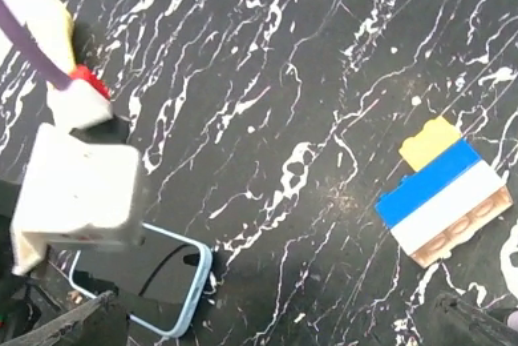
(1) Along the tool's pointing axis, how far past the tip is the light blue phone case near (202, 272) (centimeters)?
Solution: Approx. 15.4 centimeters.
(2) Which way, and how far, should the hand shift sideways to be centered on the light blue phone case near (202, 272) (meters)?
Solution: Left by 0.059 meters.
